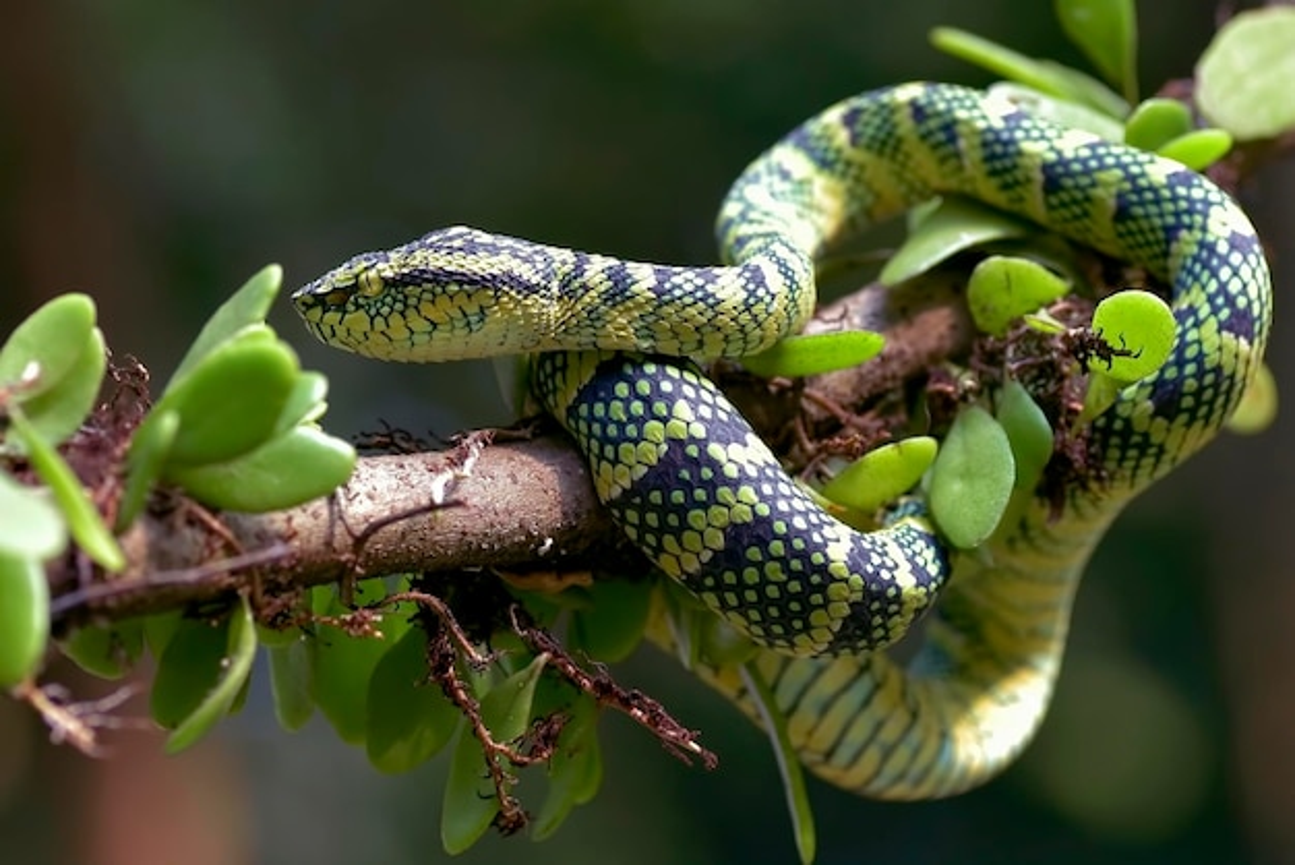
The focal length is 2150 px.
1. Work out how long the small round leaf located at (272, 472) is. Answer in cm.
2.7 cm
